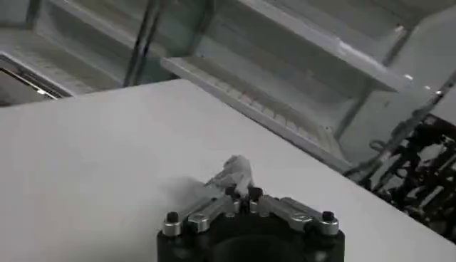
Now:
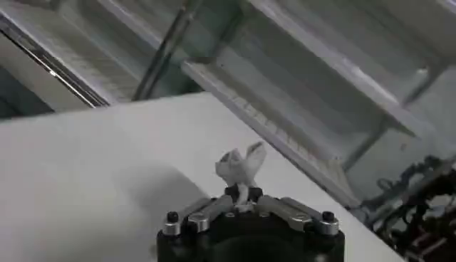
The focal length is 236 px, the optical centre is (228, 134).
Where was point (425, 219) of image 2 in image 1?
[417, 170]
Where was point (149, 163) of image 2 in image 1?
[122, 139]
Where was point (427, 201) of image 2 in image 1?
[418, 154]
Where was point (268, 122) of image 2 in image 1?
[254, 102]
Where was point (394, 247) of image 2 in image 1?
[391, 202]
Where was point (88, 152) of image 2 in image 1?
[61, 134]
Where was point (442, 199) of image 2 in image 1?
[431, 149]
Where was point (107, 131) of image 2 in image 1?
[79, 116]
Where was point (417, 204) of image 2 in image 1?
[408, 158]
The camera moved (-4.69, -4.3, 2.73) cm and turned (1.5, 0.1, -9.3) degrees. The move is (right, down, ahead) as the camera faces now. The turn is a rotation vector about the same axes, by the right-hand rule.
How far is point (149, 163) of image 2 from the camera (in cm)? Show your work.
Match in image 1: (122, 139)
Lens distortion: small
With the camera's turn undone = (122, 139) rotated by (-1.5, -0.1, 9.3) degrees = (122, 128)
Shift in y = 128 − 163 = -35 px
Pixels from centre = 128 − 134 = -6 px
Depth = (focal length × move down − pixels from centre × move ahead) ÷ shift = (236 × (-4.3) − (-6) × 2.73) ÷ (-35) = (-1014.8 − (-16.38)) ÷ (-35) = -998.42 ÷ (-35) = 28.5 cm
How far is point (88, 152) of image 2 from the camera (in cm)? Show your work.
Match in image 1: (61, 134)
Lens distortion: small
With the camera's turn undone = (61, 134) rotated by (-1.5, -0.1, 9.3) degrees = (62, 113)
Shift in y = 113 − 152 = -39 px
Pixels from centre = 113 − 134 = -21 px
Depth = (focal length × move down − pixels from centre × move ahead) ÷ shift = (236 × (-4.3) − (-21) × 2.73) ÷ (-39) = (-1014.8 − (-57.33)) ÷ (-39) = -957.47 ÷ (-39) = 24.6 cm
